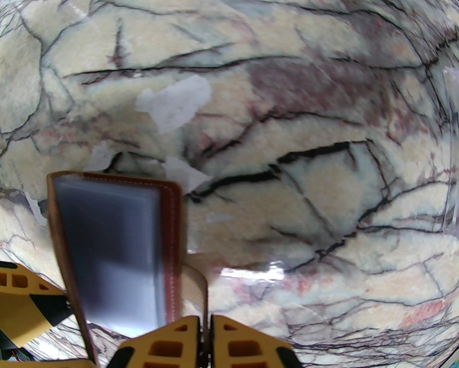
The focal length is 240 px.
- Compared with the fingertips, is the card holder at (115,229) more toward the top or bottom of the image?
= top
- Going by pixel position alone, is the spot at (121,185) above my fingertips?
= yes
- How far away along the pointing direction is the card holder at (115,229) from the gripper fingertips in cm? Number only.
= 2.8
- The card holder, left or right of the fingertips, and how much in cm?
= 4.5 left
